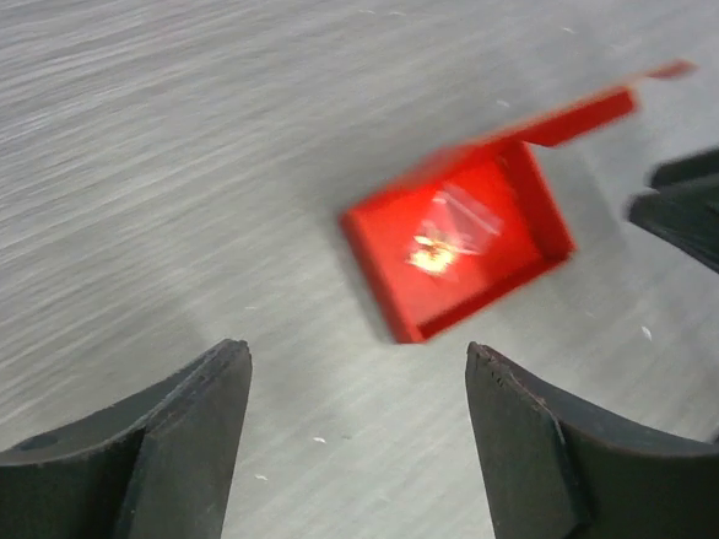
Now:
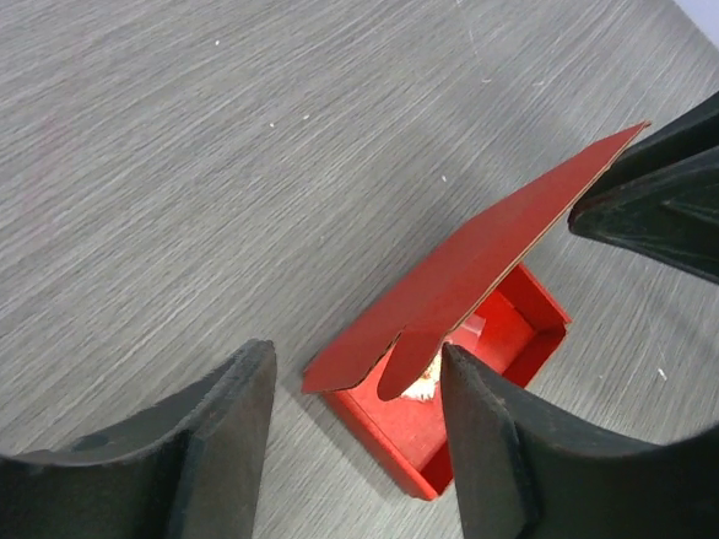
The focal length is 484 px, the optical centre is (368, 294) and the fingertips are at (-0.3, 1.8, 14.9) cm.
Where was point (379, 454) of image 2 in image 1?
[385, 306]
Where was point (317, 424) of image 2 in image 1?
[339, 261]
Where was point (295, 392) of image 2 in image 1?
[330, 233]
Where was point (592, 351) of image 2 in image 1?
[587, 288]
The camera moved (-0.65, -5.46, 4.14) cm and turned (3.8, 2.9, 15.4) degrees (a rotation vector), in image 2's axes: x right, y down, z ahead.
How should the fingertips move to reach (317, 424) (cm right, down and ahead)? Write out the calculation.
In image 1: (339, 261)
Lens distortion: small
Corrected for the turn = (339, 261) rotated by (-3.8, -2.9, -15.4) degrees = (311, 305)
Shift in y = 305 - 424 = -119 px
Pixels from centre = 305 - 294 = 11 px
Depth = (focal length * move down - pixels from centre * move ahead) / shift = (484 * (-5.46) - 11 * 4.14) / (-119) = (-2642.64 - 45.54) / (-119) = -2688.18 / (-119) = 22.6 cm
Right of the camera = (x - centre x) * depth / focal length = (317 - 368) * 22.6 / 484 = -2.4 cm
Down from the camera = (y - centre y) * depth / focal length = (424 - 294) * 22.6 / 484 = 6.1 cm
From the fingertips = (right, down, depth) - fingertips = (-2.4, 6.1, 22.6) - (-0.3, 1.8, 14.9) = (-2.1, 4.3, 7.7) cm
If I closed now, would that point be between the fingertips? no
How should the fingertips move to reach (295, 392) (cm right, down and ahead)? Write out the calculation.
In image 1: (330, 233)
Lens distortion: small
Corrected for the turn = (330, 233) rotated by (-3.8, -2.9, -15.4) degrees = (295, 280)
Shift in y = 280 - 392 = -112 px
Pixels from centre = 280 - 294 = -14 px
Depth = (focal length * move down - pixels from centre * move ahead) / shift = (484 * (-5.46) - (-14) * 4.14) / (-112) = (-2642.64 - (-57.96)) / (-112) = -2584.68 / (-112) = 23.1 cm
Right of the camera = (x - centre x) * depth / focal length = (295 - 368) * 23.1 / 484 = -3.5 cm
Down from the camera = (y - centre y) * depth / focal length = (392 - 294) * 23.1 / 484 = 4.7 cm
From the fingertips = (right, down, depth) - fingertips = (-3.5, 4.7, 23.1) - (-0.3, 1.8, 14.9) = (-3.2, 2.9, 8.2) cm
If I closed now, would that point be between the fingertips? no
